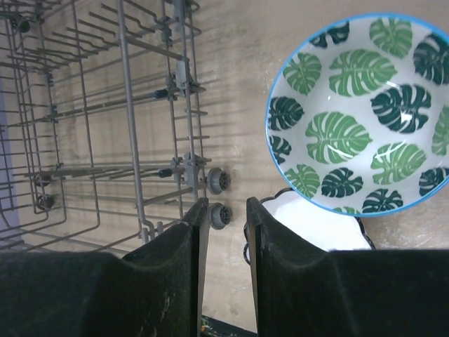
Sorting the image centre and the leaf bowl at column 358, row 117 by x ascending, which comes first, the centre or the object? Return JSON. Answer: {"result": "the centre"}
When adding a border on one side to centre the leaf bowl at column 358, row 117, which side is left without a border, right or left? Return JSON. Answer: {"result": "left"}
